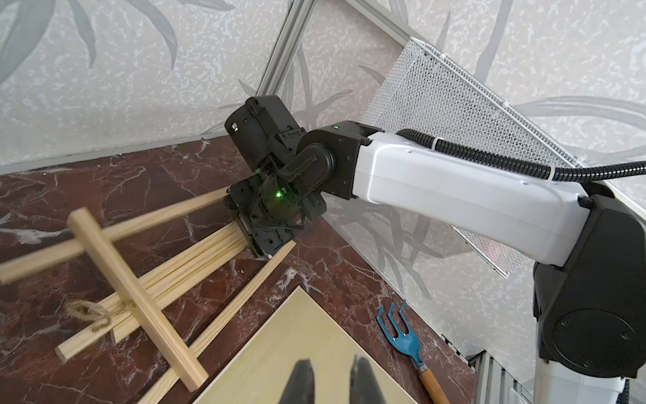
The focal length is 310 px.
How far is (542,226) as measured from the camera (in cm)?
23.7

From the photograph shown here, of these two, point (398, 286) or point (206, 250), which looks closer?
point (206, 250)

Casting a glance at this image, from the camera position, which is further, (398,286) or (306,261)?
(398,286)

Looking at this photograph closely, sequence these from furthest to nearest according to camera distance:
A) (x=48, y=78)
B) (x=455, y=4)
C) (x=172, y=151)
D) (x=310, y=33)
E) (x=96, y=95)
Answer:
1. (x=310, y=33)
2. (x=172, y=151)
3. (x=455, y=4)
4. (x=96, y=95)
5. (x=48, y=78)

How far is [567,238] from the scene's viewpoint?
23.0 centimetres

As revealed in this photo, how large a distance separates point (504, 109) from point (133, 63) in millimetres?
593

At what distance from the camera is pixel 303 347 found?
17.96 inches

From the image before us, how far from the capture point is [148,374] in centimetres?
35.1

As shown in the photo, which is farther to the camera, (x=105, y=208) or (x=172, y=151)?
(x=172, y=151)

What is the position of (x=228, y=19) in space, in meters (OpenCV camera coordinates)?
(-0.170, -0.311, 0.569)

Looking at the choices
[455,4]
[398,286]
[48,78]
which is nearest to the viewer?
[48,78]

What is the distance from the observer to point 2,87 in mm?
391

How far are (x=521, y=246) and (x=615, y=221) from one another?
0.062 m

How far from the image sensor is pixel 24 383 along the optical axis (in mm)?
300

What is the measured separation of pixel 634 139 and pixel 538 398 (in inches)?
16.26

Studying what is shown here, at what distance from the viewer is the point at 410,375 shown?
524mm

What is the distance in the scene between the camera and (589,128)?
1.573 ft

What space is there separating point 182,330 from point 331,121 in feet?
1.610

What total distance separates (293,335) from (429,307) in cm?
37.8

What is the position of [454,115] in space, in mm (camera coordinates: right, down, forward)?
(235, -144, 548)

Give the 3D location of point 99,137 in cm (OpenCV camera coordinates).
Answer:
(-37.1, -10.1, 53.0)

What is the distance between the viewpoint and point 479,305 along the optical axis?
0.645 meters

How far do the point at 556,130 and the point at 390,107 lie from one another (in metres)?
0.276
